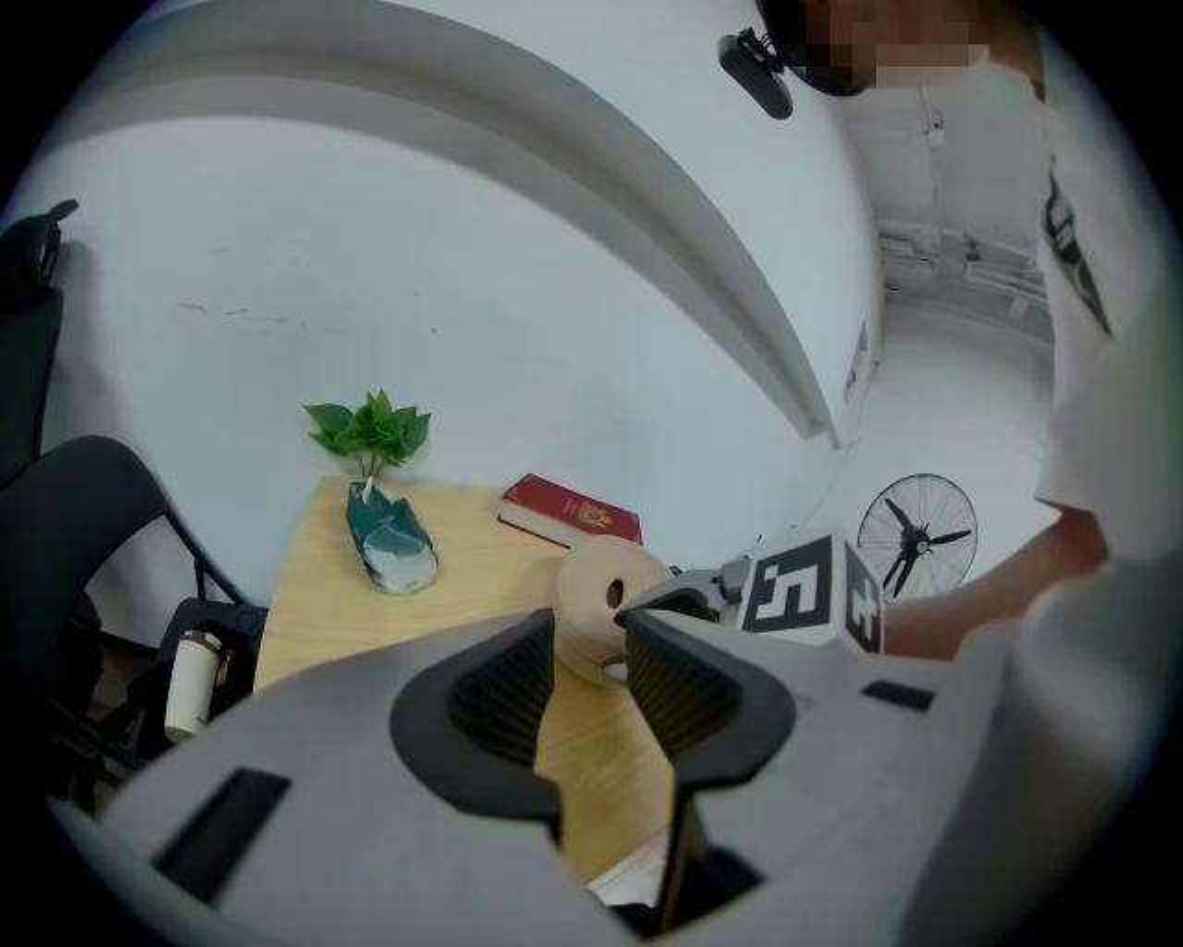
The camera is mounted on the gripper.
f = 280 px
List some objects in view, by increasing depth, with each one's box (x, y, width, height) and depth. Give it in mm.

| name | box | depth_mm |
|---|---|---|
| green potted plant | [305, 390, 133, 204] | 260 |
| red book | [499, 475, 142, 72] | 514 |

